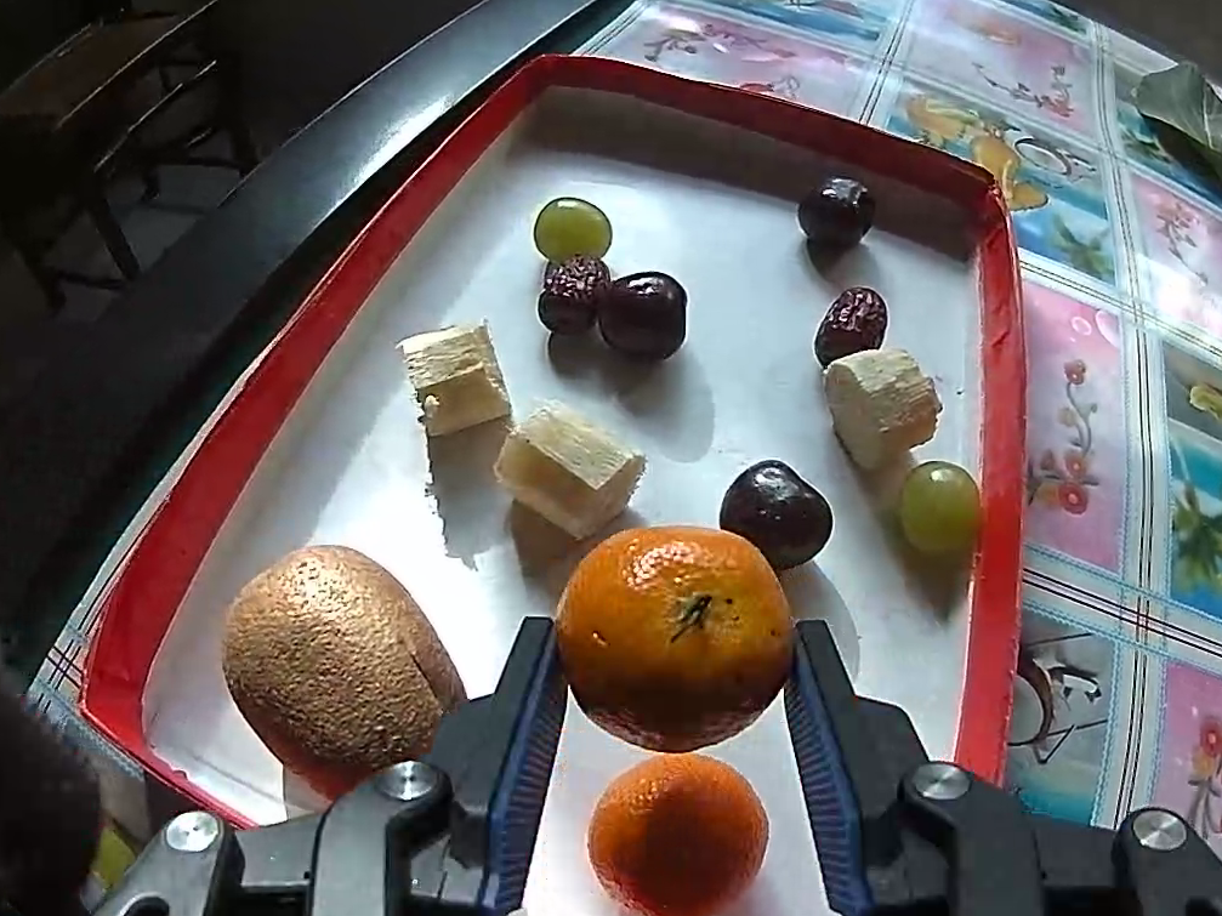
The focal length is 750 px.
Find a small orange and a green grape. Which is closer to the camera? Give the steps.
Small orange: pixel (680, 828), depth ~ 12.8 cm
Green grape: pixel (572, 226), depth ~ 23.9 cm
Compare the depths: 12.8 < 23.9
Closer: small orange
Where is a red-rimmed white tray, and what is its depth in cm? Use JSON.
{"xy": [699, 176], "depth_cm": 29.0}
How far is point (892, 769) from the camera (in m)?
0.084
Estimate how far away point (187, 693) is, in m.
0.156
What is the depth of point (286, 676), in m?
0.128
